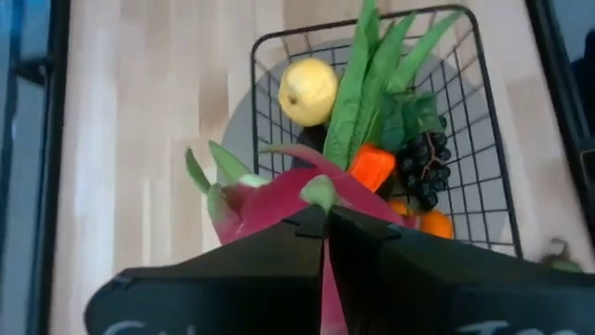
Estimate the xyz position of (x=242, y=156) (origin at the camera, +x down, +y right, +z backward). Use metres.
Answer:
(-0.020, -0.086, -0.447)

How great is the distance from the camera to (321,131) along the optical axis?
36.9 centimetres

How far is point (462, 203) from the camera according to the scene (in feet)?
1.245

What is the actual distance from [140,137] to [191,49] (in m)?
0.169

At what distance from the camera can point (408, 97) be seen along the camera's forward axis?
1.021 feet

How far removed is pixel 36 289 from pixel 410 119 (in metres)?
0.563

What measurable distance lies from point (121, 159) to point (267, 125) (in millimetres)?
249

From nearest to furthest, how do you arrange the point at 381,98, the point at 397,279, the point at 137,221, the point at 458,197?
the point at 397,279, the point at 381,98, the point at 458,197, the point at 137,221

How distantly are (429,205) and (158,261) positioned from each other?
0.373 metres

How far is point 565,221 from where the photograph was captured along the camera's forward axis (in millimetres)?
356

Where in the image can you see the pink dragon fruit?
(284, 196)

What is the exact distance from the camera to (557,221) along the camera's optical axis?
35.8 centimetres

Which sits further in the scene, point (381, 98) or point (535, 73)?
point (535, 73)

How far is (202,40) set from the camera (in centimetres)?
50.8

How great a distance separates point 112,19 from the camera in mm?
552

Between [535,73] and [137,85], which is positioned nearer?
[535,73]

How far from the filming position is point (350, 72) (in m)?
0.306

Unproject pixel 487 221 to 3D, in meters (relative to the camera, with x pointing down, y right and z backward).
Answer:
(0.064, 0.231, -0.369)
